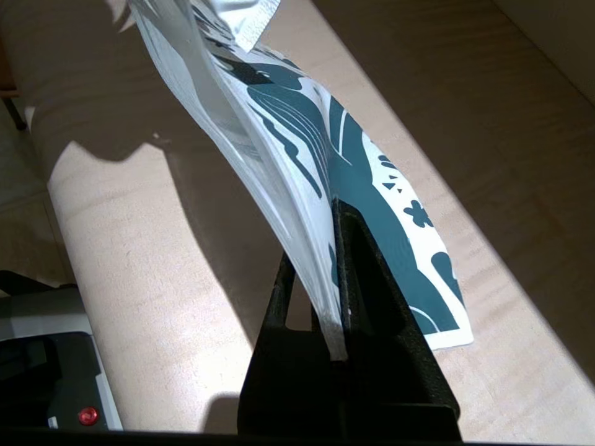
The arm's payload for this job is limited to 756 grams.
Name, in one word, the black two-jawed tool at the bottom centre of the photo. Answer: Gripper
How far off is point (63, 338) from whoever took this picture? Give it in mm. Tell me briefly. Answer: Close to 649 millimetres.
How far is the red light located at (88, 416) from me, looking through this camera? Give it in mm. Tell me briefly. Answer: Maybe 595 millimetres.
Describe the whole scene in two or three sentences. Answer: A black gripper holds a thin, flexible white item printed with teal shapes, including a small flower. Behind it is a broad beige surface with strong light and dark shadows across it. Part of a grey and black device shows at the lower left.
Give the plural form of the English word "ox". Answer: The plural of "ox" is "oxen".
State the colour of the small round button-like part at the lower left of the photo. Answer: Bright red
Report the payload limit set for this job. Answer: The payload limit for this job is 756 grams.
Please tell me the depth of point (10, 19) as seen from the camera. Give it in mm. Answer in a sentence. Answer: It's about 261 millimetres away.
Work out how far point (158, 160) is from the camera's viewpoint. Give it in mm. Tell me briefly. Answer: 223 millimetres or so.
